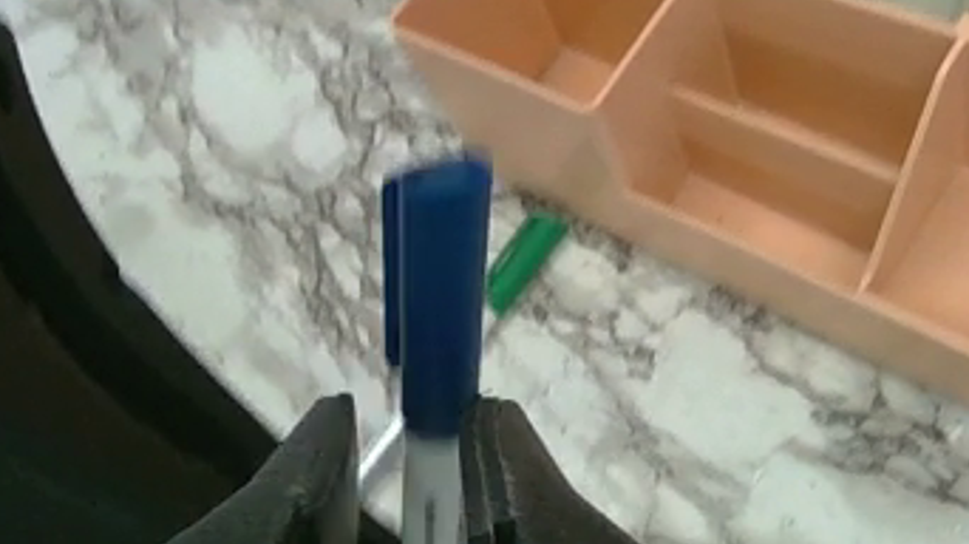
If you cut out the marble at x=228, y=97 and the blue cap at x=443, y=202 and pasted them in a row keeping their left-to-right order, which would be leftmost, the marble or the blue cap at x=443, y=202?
the marble

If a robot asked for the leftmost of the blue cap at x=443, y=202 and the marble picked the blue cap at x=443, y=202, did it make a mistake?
yes

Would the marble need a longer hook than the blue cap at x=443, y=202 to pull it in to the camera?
yes

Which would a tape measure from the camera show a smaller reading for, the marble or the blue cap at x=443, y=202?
the blue cap

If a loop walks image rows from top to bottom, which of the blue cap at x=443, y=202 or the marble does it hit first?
the marble

